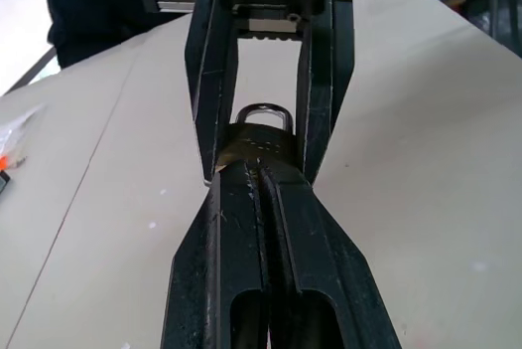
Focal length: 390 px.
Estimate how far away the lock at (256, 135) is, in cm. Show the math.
Real size ≈ 2.0 cm
Endpoints: (226, 138), (292, 132)
Size in the image = √((292 - 226)² + (138 - 132)²) = 66 px
Distance = focal length · real size / size in the image = 390 · 2.0 / 66 = 11.8 cm
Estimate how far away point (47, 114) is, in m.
0.592
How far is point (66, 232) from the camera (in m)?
0.326
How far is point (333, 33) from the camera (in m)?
0.122
